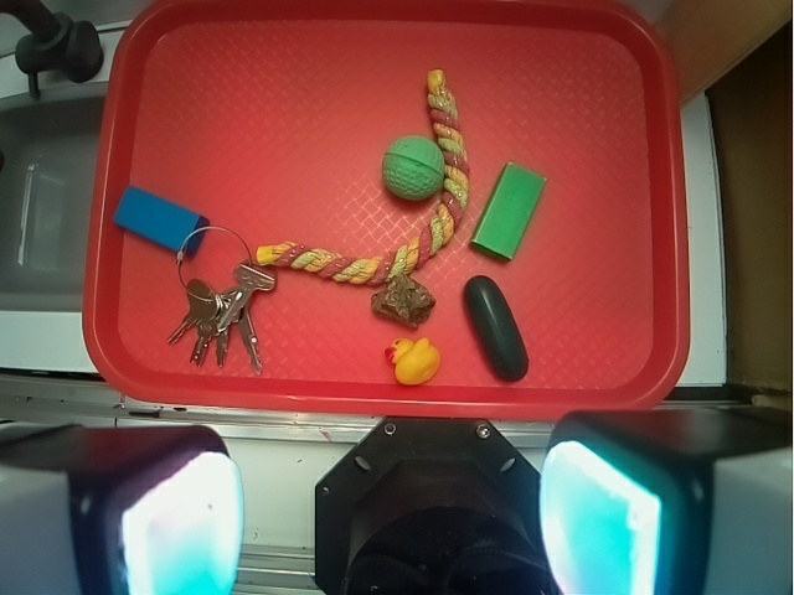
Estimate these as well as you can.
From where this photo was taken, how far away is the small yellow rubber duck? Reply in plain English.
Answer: Somewhere near 26.4 cm.
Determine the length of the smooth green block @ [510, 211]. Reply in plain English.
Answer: It's about 6.4 cm long.
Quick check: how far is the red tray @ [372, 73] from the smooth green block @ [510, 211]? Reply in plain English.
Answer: About 14.2 cm apart.
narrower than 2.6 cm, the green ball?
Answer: no
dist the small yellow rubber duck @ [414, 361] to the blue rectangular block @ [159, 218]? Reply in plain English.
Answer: 20.2 cm or so.
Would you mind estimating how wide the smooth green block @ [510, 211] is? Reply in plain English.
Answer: 3.0 cm
